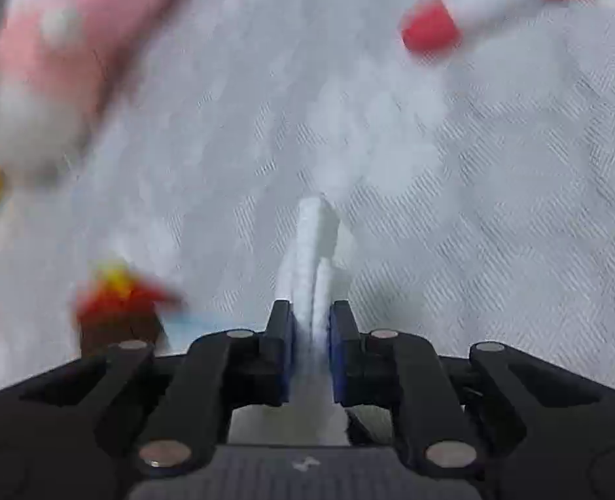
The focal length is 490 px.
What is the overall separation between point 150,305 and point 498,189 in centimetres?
21.9

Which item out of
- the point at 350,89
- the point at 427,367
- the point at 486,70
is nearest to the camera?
the point at 427,367

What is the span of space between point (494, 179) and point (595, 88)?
80 millimetres

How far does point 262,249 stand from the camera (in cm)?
30.4

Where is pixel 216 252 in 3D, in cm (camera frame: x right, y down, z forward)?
(-6.1, 0.2, 32.5)

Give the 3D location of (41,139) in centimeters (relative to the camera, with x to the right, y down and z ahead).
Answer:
(-29.6, -11.6, 47.3)

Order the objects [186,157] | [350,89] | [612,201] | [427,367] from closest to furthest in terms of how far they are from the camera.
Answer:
[427,367]
[612,201]
[350,89]
[186,157]

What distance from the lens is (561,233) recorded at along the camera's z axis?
20.7cm

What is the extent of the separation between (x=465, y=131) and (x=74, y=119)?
0.43 m

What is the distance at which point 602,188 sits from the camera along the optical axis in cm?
20.3

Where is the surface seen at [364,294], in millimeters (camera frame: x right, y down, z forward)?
(30, 23, 253)

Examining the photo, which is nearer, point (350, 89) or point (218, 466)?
point (218, 466)

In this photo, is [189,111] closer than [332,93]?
No

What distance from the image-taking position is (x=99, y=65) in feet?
1.70

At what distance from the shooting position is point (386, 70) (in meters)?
0.31

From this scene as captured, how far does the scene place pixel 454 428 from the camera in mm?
65

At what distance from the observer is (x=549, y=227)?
21.2cm

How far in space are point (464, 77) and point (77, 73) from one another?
16.59 inches

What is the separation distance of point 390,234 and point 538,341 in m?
0.10

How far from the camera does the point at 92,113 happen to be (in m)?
0.53

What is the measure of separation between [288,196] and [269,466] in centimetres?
26.2

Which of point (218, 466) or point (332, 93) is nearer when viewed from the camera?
point (218, 466)

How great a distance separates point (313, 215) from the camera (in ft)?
0.47
